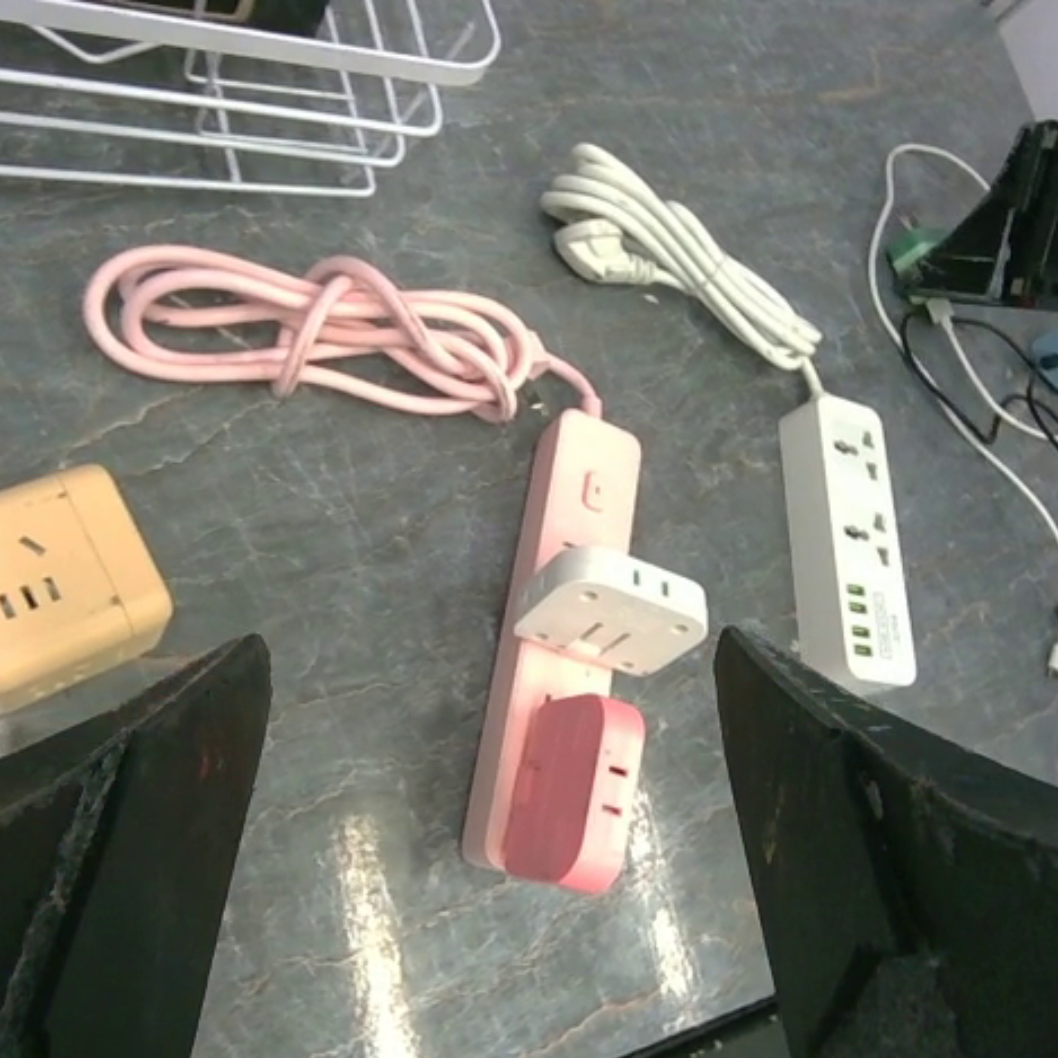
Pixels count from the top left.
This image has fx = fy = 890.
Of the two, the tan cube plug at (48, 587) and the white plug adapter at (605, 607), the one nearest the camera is the tan cube plug.
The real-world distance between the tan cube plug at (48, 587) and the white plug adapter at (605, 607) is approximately 7.2 in.
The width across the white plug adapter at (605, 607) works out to 2.7 in.
